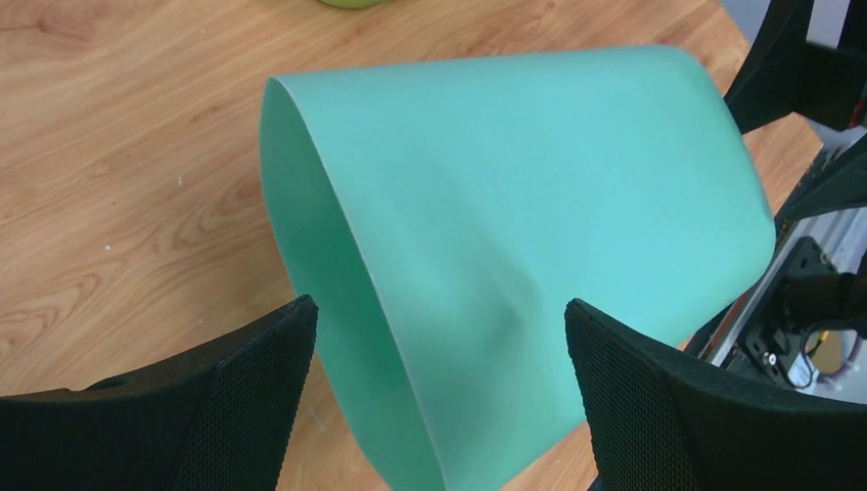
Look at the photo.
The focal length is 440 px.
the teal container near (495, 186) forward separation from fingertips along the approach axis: 5.2 cm
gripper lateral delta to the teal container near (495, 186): 2.1 cm right
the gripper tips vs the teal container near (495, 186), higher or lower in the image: lower
